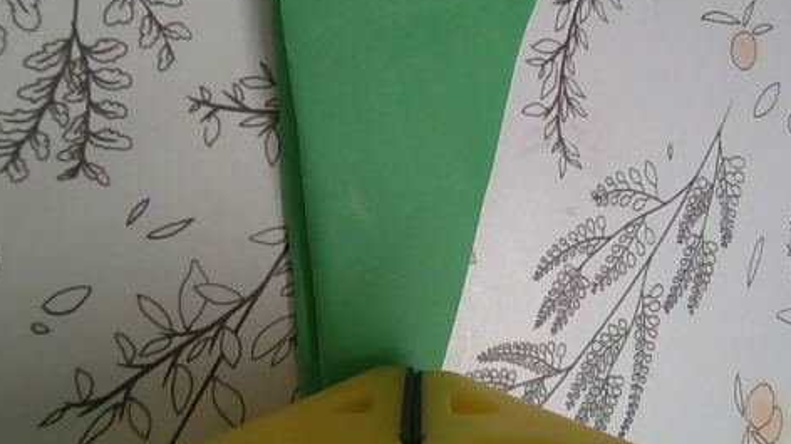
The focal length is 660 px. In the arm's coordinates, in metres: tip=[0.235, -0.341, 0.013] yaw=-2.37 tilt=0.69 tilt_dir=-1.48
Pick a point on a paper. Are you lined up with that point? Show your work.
Paper: pixel (401, 62)
Going straight down, the gripper lands at: (402, 398)
Offset right in the picture ≈ -0.001 m
Offset up in the picture ≈ 0.049 m
Picture right, in the arm's axes = (cos(yaw), sin(yaw)) = (cos(-2.37), sin(-2.37)) = (-0.717, -0.697)
Picture up, in the arm's axes = (-sin(yaw), cos(yaw)) = (0.697, -0.717)
Move = offset right · picture right + offset up · picture up = -0.001 · (-0.717, -0.697) + 0.049 · (0.697, -0.717) = (0.035, -0.034) m
Target = tip + move = (0.235, -0.341) + (0.035, -0.034) = (0.270, -0.375) m
Length of the move = √(0.035² + (-0.034)²) = 0.049 m
Lined up (within 0.02 m)? 0.049 ≥ 0.02, so no
